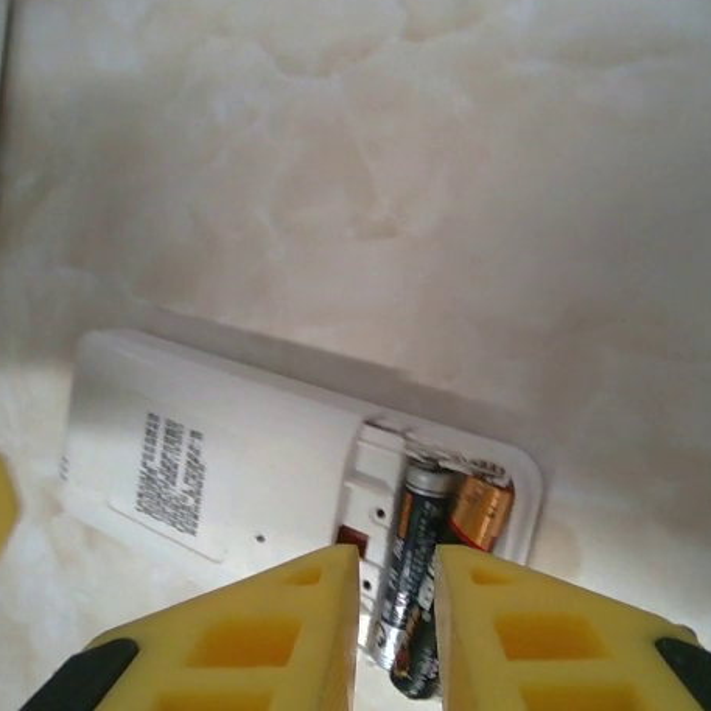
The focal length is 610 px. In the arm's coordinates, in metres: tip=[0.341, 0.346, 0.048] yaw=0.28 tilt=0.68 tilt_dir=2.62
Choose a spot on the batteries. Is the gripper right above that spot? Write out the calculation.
Batteries: pixel (422, 571)
Going straight down, the gripper lands at: (466, 530)
Error right in the image ≈ -0.009 m
Error up in the image ≈ -0.010 m
Image right, in the arm's axes = (cos(yaw), sin(yaw)) = (cos(0.28), sin(0.28)) = (0.961, 0.276)
Image up, in the arm's axes = (-sin(yaw), cos(yaw)) = (-0.276, 0.961)
Move = error right × image right + error up × image up = -0.009 × (0.961, 0.276) + (-0.010) × (-0.276, 0.961) = (-0.006, -0.012) m
Goal = tip + move = (0.341, 0.346) + (-0.006, -0.012) = (0.335, 0.334) m
Distance to move = √((-0.006)² + (-0.012)²) = 0.013 m
Lined up (within 0.02 m)? 0.013 < 0.02, so yes
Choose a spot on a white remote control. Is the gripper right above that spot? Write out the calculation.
White remote control: pixel (207, 447)
Going straight down, the gripper lands at: (466, 530)
Error right in the image ≈ -0.062 m
Error up in the image ≈ 0.013 m
Image right, in the arm's axes = (cos(yaw), sin(yaw)) = (cos(0.28), sin(0.28)) = (0.961, 0.276)
Image up, in the arm's axes = (-sin(yaw), cos(yaw)) = (-0.276, 0.961)
Move = error right × image right + error up × image up = -0.062 × (0.961, 0.276) + 0.013 × (-0.276, 0.961) = (-0.063, -0.005) m
Goal = tip + move = (0.341, 0.346) + (-0.063, -0.005) = (0.278, 0.341) m
Distance to move = √((-0.063)² + (-0.005)²) = 0.063 m
Lined up (within 0.02 m)? 0.063 ≥ 0.02, so no
